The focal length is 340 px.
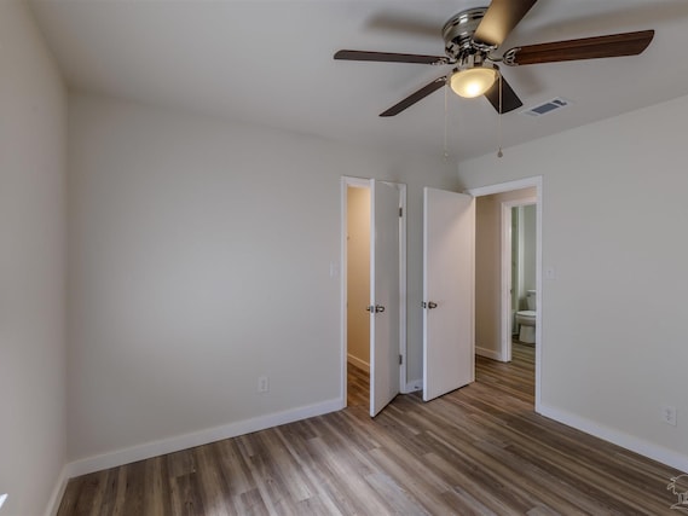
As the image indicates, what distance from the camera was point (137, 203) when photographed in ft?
7.62

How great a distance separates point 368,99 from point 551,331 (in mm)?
2473

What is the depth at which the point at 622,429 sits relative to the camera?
2.50m

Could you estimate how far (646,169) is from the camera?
93.9 inches

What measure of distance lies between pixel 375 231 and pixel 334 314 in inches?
33.1

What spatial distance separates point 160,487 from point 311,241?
6.43ft

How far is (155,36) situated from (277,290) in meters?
1.81

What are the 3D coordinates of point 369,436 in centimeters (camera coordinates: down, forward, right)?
(140, 264, 20)

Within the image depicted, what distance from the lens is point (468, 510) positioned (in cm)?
186

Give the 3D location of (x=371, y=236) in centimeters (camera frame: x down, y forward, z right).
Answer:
(-19, 295, 25)

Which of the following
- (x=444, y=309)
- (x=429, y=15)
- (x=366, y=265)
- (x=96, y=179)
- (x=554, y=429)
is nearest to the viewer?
(x=429, y=15)

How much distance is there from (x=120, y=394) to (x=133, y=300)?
2.06ft

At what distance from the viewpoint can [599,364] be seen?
264cm

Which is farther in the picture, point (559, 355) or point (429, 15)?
point (559, 355)

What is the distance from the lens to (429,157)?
3613mm

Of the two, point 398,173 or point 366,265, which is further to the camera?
point 366,265

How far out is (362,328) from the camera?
4212mm

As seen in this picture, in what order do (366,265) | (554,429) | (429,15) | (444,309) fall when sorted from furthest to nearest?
(366,265), (444,309), (554,429), (429,15)

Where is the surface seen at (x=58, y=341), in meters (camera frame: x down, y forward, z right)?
(0.48, 1.97, -1.64)

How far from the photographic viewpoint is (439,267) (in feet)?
10.9

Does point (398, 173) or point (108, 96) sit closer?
point (108, 96)

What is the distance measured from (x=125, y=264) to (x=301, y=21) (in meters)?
1.85

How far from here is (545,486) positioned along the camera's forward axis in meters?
2.06
